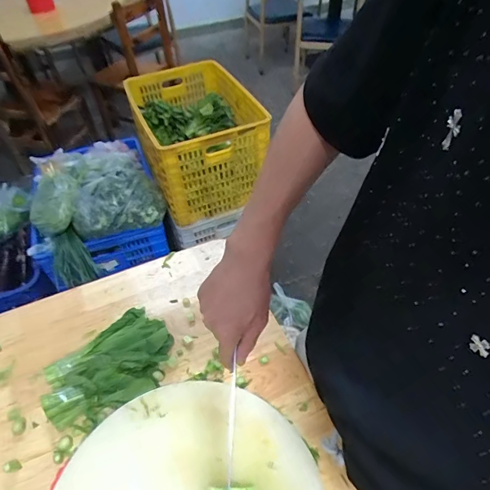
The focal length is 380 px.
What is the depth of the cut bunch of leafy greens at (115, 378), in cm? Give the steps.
Edges: (46, 416), (168, 330)
Physical size ≈ 24.9 cm
Size in the image = √((168 - 46)² + (416 - 330)²) = 149 px
Distance = focal length · physical size / size in the image = 380 · 24.9 / 149 = 63.5 cm
